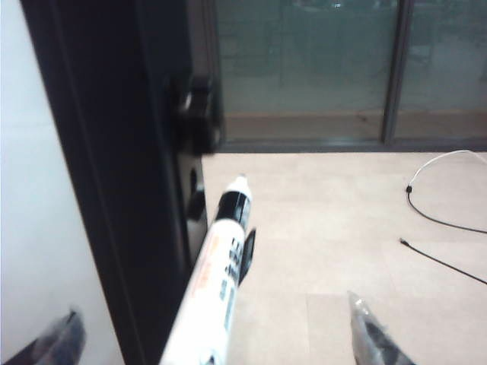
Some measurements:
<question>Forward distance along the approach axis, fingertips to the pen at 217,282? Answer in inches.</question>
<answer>0.4</answer>
